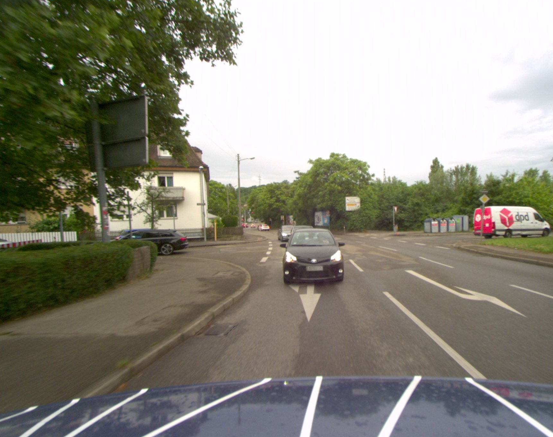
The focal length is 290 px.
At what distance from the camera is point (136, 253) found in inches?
373

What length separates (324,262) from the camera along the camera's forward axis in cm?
735

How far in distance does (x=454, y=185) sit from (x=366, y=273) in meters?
39.5

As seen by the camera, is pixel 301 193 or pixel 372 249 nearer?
pixel 372 249

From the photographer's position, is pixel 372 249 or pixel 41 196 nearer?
pixel 41 196

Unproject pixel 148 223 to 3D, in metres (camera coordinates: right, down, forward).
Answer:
(-11.36, 0.52, 28.92)

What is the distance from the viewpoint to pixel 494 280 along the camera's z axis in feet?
24.8

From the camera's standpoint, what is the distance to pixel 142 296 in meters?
7.34

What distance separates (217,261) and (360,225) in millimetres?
26053

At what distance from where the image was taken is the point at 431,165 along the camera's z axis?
5602 cm

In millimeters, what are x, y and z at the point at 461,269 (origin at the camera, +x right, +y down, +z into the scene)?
(6661, 1836, 9497)

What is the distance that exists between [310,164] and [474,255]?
104 ft

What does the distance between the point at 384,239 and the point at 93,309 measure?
2410 centimetres

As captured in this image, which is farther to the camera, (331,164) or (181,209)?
(331,164)

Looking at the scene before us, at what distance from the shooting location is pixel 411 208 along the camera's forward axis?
3775 centimetres

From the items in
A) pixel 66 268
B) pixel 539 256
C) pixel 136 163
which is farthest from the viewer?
pixel 539 256

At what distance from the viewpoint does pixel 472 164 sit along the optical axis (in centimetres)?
3893

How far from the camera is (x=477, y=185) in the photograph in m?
36.3

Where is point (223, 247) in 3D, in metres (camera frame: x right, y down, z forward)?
(-3.61, 2.16, 22.20)

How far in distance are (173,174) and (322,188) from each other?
19.7 meters

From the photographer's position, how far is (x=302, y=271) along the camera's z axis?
7.31 m

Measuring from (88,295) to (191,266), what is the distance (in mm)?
5611

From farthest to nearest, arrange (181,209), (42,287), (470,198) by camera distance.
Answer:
(470,198) > (181,209) > (42,287)
